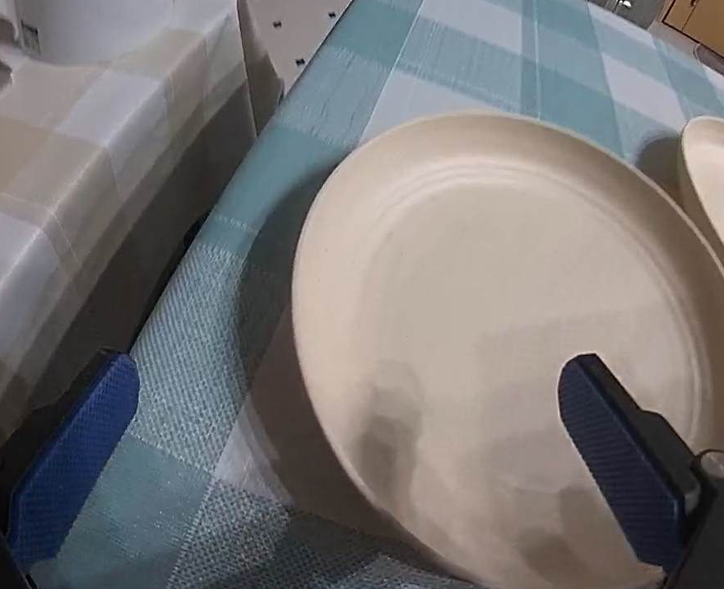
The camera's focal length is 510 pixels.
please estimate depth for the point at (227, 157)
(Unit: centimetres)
52.5 centimetres

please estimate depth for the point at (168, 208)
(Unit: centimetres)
42.5 centimetres

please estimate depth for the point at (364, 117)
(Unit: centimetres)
23.8 centimetres

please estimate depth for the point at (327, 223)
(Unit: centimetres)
17.0 centimetres

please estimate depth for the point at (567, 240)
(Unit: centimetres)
22.4 centimetres

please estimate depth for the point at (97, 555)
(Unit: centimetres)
11.5 centimetres

